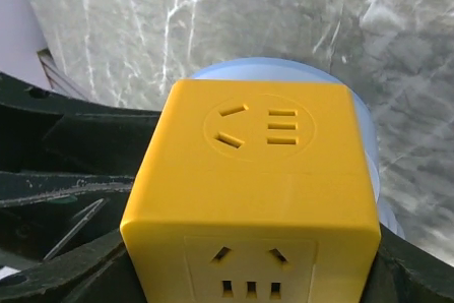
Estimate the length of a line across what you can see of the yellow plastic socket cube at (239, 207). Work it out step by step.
Actual span: about 5.9 cm
Edges: (132, 191), (379, 230)
Span in pixels = sqrt((379 - 132)^2 + (230 - 191)^2) = 250 px
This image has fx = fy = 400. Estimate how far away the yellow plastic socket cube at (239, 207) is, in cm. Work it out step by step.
Depth = focal length * actual span / span in pixels = 400 * 5.9 / 250 = 9.4 cm
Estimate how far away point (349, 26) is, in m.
0.21
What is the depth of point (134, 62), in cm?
42.7
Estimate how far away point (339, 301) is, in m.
0.11
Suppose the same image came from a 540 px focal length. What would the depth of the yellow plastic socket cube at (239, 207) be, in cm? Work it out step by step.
Depth = focal length * actual span / span in pixels = 540 * 5.9 / 250 = 12.7 cm
